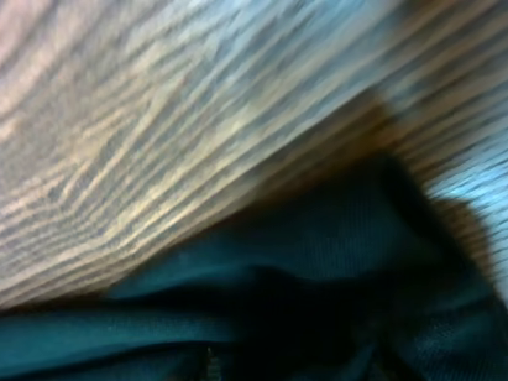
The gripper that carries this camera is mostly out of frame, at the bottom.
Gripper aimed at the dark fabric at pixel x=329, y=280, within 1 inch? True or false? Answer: true
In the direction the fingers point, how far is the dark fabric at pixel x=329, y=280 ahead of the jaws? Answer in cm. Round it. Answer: Approx. 2 centimetres.
